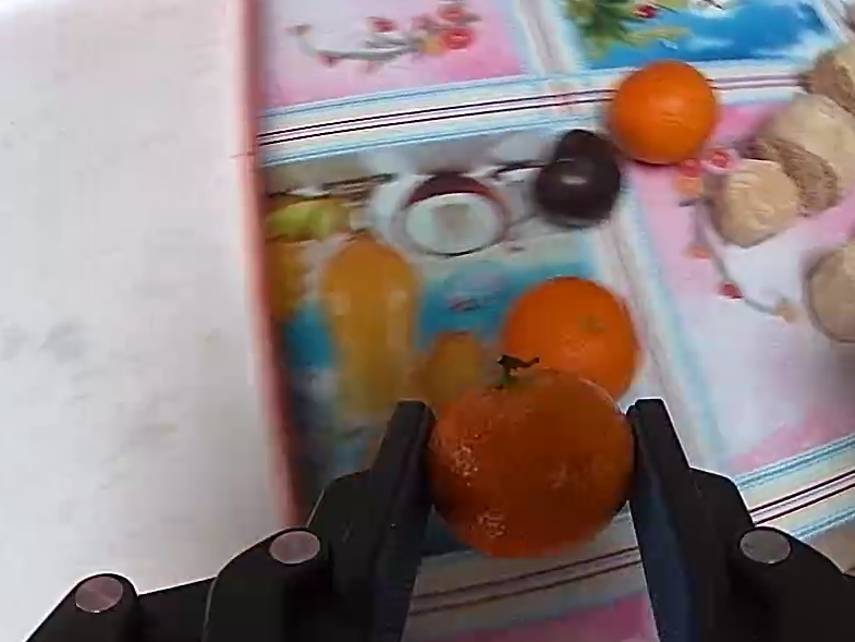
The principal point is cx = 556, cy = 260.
[request] Find the stemmed mandarin in the camera frame (x right, y down, z forward) and report its coordinates in centimetres.
[reply] (0.1, 3.2, 9.8)
[request] What are the coordinates, in centimetres, of the dark plum in a camera-centered frame with axes x right, y down, z forward?
[reply] (1.4, -1.8, 18.8)
